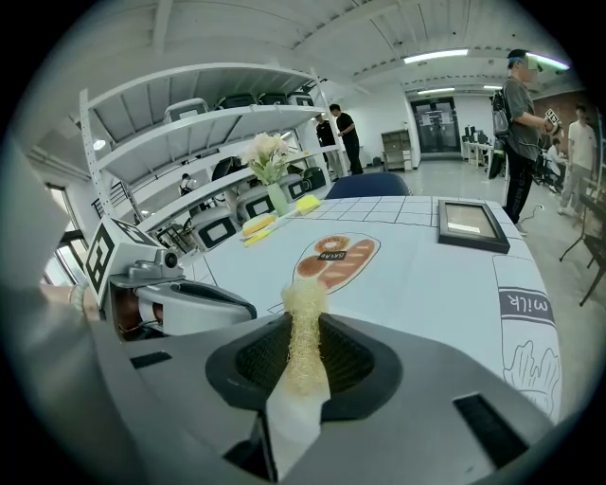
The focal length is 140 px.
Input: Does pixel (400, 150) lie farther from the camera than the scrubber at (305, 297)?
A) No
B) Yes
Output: B
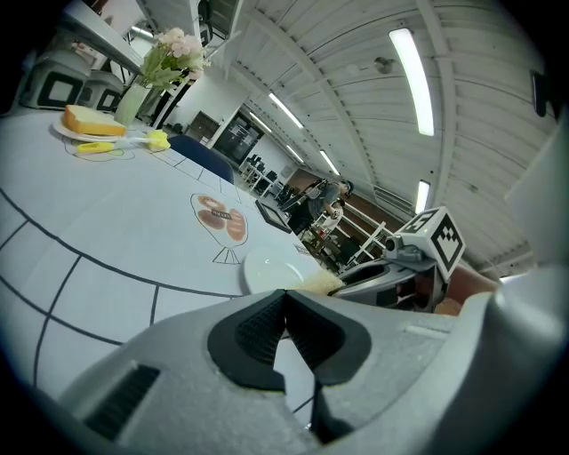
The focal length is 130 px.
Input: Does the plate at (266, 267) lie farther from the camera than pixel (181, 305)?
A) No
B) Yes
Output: B
